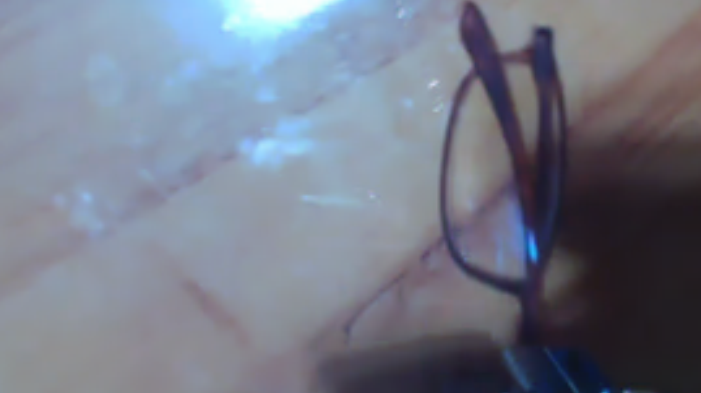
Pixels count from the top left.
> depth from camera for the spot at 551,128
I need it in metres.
0.265
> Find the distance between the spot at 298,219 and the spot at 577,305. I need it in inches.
2.6
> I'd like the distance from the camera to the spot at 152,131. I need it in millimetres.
268
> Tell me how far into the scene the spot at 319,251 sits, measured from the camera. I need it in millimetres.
270
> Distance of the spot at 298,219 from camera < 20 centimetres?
No
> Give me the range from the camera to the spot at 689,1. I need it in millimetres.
261
